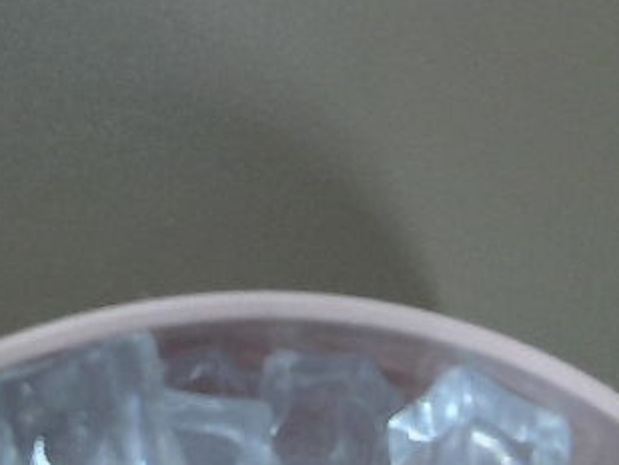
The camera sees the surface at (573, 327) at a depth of 9.5 in.
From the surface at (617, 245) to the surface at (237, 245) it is 3.9 in.
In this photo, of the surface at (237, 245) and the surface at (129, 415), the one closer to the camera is the surface at (129, 415).
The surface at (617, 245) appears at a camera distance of 9.6 in.
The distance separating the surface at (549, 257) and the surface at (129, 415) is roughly 5.2 in.
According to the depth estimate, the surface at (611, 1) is 9.5 in from the camera.
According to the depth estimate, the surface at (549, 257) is 9.5 in from the camera.
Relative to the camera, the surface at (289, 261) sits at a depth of 8.7 in.
